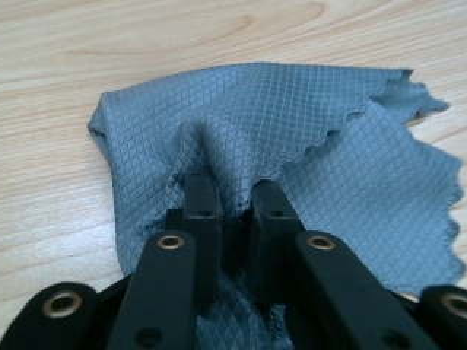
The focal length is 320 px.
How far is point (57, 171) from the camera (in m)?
0.13
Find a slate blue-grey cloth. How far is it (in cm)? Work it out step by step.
Pixel: (295, 124)
Endpoints: (110, 166), (457, 183)
Span in the image = sqrt((457 - 110)^2 + (183 - 166)^2) = 347 px
Real span: about 11.4 cm
Distance from the camera = focal length * real span / span in the image = 320 * 11.4 / 347 = 10.5 cm
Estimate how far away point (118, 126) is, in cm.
11.0
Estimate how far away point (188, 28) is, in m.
0.17
